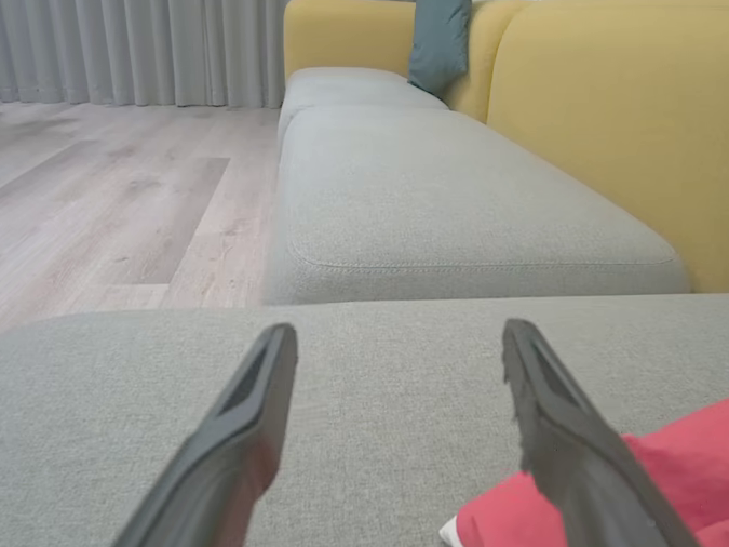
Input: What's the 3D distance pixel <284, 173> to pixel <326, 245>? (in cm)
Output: Approx. 42.3 cm.
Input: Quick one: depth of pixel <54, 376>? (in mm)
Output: Approx. 361 mm.
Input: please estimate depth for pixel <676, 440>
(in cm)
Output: Approx. 22.9 cm.
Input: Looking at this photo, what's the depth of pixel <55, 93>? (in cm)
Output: Approx. 351.5 cm.
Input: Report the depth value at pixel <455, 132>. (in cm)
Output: Approx. 122.4 cm.
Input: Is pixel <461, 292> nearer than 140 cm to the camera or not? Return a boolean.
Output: True
